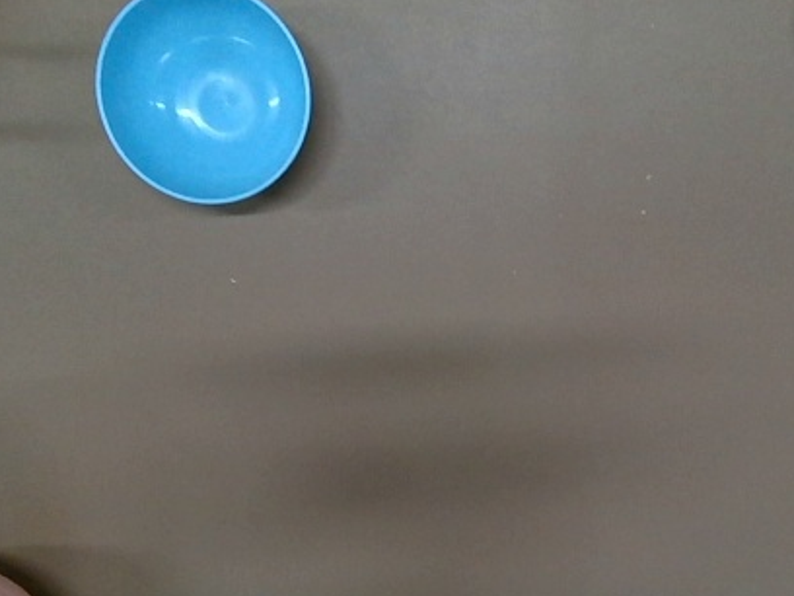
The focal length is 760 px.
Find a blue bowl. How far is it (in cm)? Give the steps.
Position in the image: (203, 80)
Opposite edges: (96, 91), (310, 91)
Span in the image = 310 − 96 = 214 px
True span ≈ 13.3 cm
Depth = focal length × true span ÷ span in the image = 760 × 13.3 ÷ 214 = 47.2 cm
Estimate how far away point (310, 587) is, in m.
0.614
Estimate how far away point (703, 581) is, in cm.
61.7
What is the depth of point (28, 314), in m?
0.555
